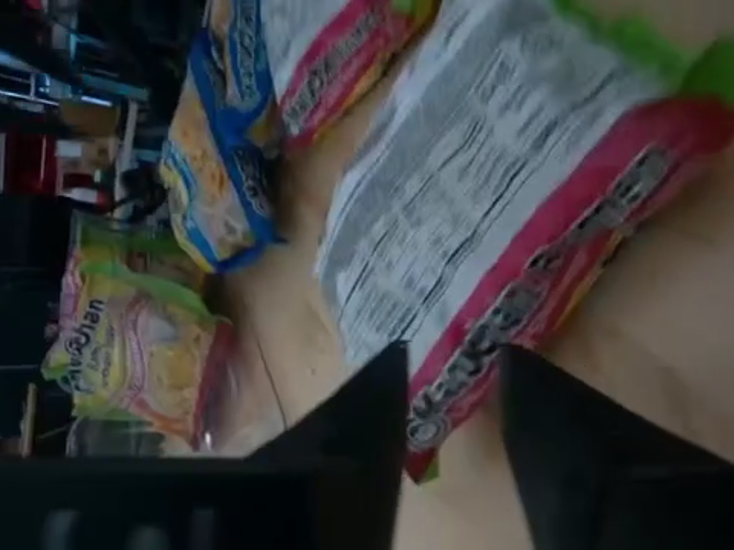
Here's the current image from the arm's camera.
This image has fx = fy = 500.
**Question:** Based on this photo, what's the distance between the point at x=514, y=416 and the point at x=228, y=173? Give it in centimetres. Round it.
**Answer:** 26cm

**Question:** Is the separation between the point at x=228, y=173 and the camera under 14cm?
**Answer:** no

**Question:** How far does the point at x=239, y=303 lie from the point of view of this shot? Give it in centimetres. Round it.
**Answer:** 39cm

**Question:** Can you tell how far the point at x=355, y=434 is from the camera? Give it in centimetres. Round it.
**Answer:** 6cm

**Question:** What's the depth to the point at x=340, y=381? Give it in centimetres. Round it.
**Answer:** 24cm

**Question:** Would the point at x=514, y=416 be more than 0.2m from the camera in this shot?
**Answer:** no

